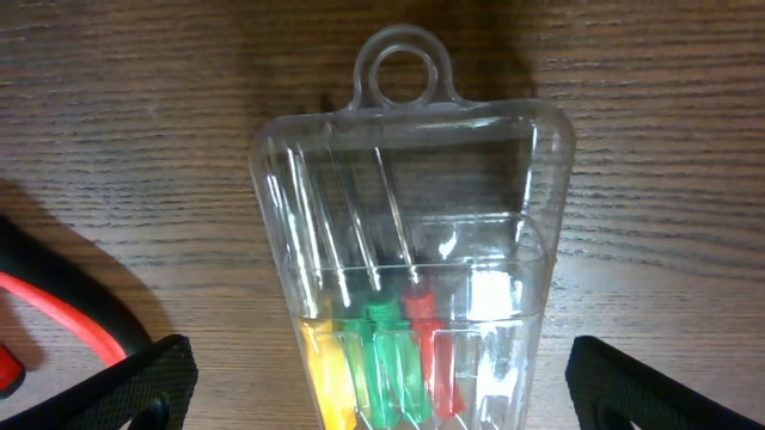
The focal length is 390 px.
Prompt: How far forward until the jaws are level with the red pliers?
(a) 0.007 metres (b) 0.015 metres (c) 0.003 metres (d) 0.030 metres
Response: (d) 0.030 metres

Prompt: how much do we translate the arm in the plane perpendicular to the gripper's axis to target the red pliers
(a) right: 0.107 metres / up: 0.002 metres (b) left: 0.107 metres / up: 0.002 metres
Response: (b) left: 0.107 metres / up: 0.002 metres

